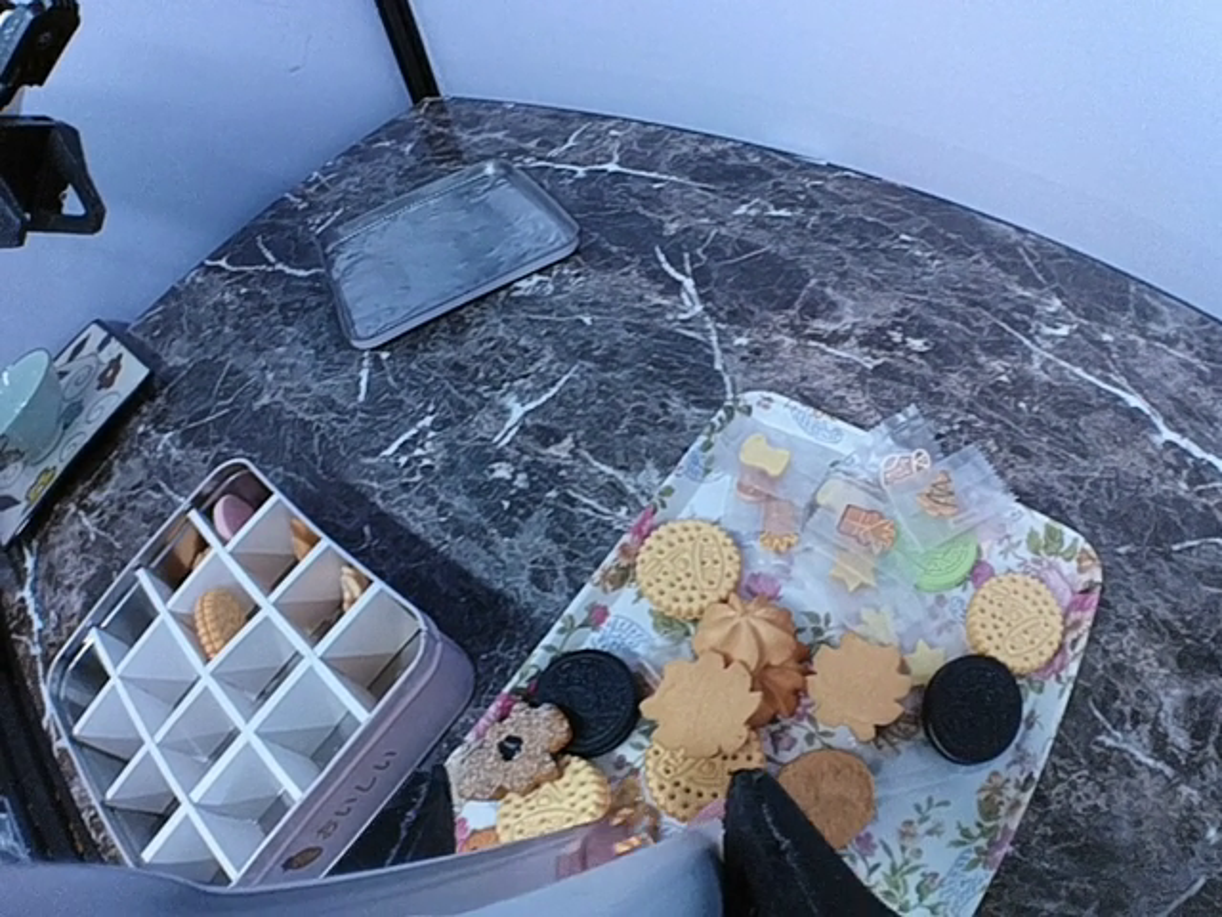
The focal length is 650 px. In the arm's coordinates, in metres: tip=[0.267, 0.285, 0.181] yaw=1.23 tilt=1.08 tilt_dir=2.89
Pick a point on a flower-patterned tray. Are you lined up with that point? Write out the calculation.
Flower-patterned tray: pixel (936, 841)
Where the gripper would land if lowered straight down: (662, 840)
Offset right in the picture ≈ 0.110 m
Offset up in the picture ≈ -0.014 m
Picture right, in the arm's axes = (cos(yaw), sin(yaw)) = (cos(1.23), sin(1.23)) = (0.334, 0.942)
Picture up, in the arm's axes = (-sin(yaw), cos(yaw)) = (-0.942, 0.334)
Move = offset right * picture right + offset up * picture up = 0.110 * (0.334, 0.942) + (-0.014) * (-0.942, 0.334) = (0.050, 0.099) m
Target = tip + move = (0.267, 0.285) + (0.050, 0.099) = (0.317, 0.384) m
Length of the move = sqrt(0.050^2 + 0.099^2) = 0.111 m
Lined up (within 0.02 m)? 0.111 >= 0.02, so no
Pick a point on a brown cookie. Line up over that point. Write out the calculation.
Brown cookie: pixel (510, 759)
Where the gripper would land if lowered straight down: (662, 840)
Offset right in the picture ≈ -0.058 m
Offset up in the picture ≈ 0.032 m
Picture right, in the arm's axes = (cos(yaw), sin(yaw)) = (cos(1.23), sin(1.23)) = (0.334, 0.942)
Picture up, in the arm's axes = (-sin(yaw), cos(yaw)) = (-0.942, 0.334)
Move = offset right * picture right + offset up * picture up = -0.058 * (0.334, 0.942) + 0.032 * (-0.942, 0.334) = (-0.050, -0.044) m
Target = tip + move = (0.267, 0.285) + (-0.050, -0.044) = (0.217, 0.241) m
Length of the move = sqrt((-0.050)^2 + (-0.044)^2) = 0.067 m
Lined up to begin with (within 0.02 m)? 0.067 >= 0.02, so no
